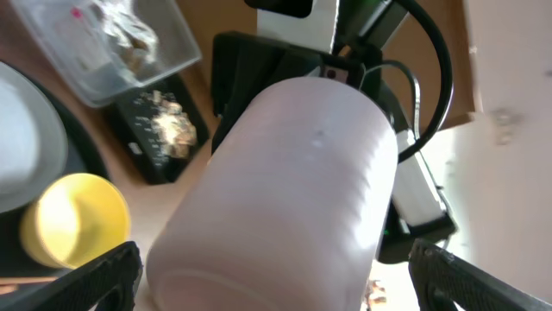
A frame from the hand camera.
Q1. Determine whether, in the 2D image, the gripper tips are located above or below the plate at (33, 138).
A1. below

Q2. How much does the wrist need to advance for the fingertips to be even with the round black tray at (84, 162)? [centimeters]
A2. 29.8 centimeters

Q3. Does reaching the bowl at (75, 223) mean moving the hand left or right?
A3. left

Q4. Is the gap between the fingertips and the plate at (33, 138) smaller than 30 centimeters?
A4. no

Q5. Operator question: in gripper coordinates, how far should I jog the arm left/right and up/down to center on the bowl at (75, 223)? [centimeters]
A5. left by 27.2 centimeters; down by 17.4 centimeters

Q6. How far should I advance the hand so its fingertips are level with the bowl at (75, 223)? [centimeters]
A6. 22.5 centimeters

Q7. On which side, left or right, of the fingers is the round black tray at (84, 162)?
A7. left

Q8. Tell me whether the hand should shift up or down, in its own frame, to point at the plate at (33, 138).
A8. down

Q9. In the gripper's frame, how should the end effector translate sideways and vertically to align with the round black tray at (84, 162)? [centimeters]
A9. left by 28.7 centimeters; down by 12.0 centimeters

